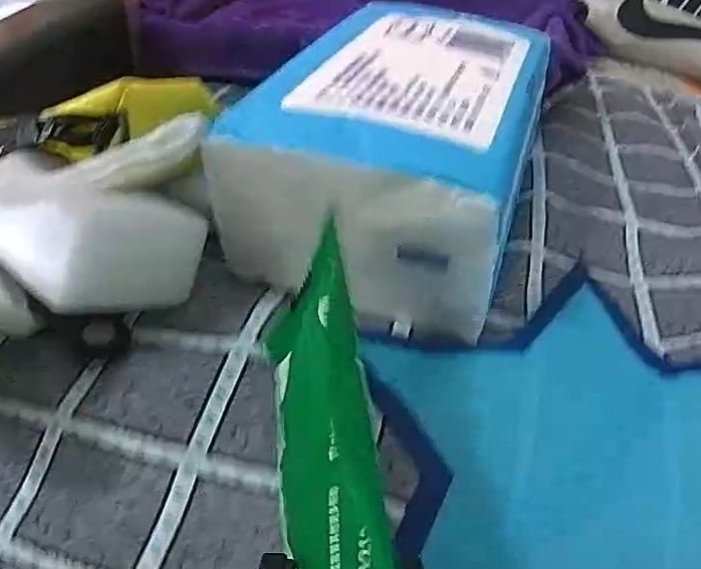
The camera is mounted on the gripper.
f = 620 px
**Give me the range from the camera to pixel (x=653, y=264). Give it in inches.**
Roughly 9.0 in.

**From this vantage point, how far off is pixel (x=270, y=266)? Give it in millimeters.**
The camera is 201 mm from pixel (x=270, y=266).

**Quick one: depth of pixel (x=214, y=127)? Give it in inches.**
Depth: 7.1 in.

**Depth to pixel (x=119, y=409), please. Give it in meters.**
The camera is 0.165 m from pixel (x=119, y=409).

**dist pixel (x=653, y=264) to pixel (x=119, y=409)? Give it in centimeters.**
Best guess: 20.3 cm.

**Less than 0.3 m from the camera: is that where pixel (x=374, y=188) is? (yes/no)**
yes

